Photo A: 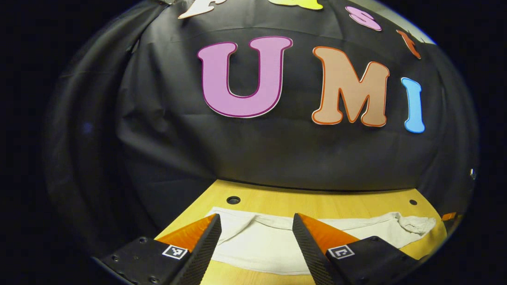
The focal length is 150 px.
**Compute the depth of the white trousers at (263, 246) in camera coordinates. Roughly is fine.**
Estimated at 296 millimetres.

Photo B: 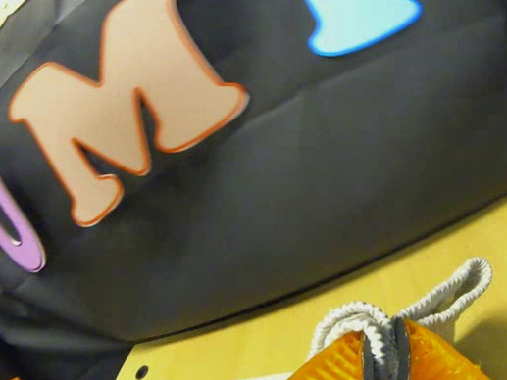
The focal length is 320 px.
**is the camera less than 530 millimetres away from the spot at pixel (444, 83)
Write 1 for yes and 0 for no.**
1

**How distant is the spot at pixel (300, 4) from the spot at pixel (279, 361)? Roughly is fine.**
Roughly 594 millimetres.

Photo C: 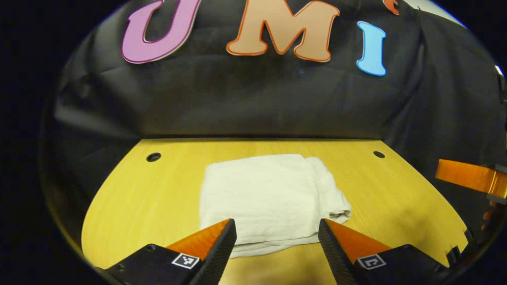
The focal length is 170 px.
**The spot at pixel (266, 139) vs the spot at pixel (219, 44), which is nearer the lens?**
The spot at pixel (219, 44) is closer to the camera.

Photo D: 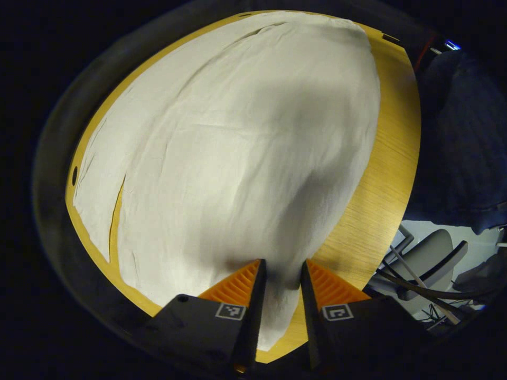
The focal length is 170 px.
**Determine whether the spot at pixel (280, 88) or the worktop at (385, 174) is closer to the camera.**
Should be the worktop at (385, 174).

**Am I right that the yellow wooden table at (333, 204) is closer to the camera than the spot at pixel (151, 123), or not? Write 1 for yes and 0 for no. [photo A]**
1

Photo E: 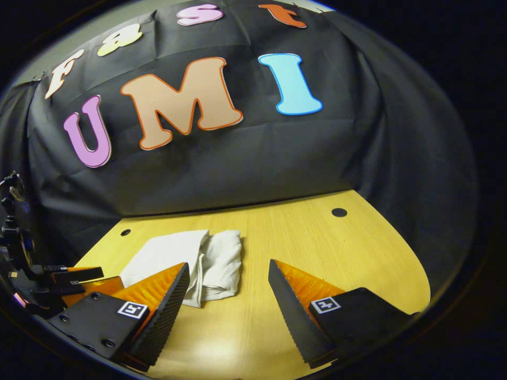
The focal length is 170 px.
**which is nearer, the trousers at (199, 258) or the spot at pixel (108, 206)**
The trousers at (199, 258) is nearer the lens.

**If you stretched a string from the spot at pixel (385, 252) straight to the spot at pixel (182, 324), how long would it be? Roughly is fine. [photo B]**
The distance is about 471 millimetres.

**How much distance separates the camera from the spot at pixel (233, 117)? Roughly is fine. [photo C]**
498 millimetres.

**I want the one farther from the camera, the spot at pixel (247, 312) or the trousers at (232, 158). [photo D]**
The trousers at (232, 158) lies farther out.

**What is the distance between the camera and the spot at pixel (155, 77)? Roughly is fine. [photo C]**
391 millimetres from the camera.

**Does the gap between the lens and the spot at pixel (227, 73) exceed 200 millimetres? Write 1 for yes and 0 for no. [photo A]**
1

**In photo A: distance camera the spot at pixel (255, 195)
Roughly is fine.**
Estimated at 543 millimetres.

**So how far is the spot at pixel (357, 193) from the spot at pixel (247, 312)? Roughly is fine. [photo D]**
Roughly 129 millimetres in a straight line.

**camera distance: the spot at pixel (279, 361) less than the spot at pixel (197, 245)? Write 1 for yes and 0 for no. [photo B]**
1

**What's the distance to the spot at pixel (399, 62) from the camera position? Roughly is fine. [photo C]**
Somewhere near 383 millimetres.

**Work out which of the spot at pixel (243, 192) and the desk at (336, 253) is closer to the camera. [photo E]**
The desk at (336, 253), I think.

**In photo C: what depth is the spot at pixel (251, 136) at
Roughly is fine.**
Looks like 555 millimetres.

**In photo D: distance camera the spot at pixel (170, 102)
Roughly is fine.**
About 167 millimetres.

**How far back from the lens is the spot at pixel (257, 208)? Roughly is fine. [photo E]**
Roughly 641 millimetres.

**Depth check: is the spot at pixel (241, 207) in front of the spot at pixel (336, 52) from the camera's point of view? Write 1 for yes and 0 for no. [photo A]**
0

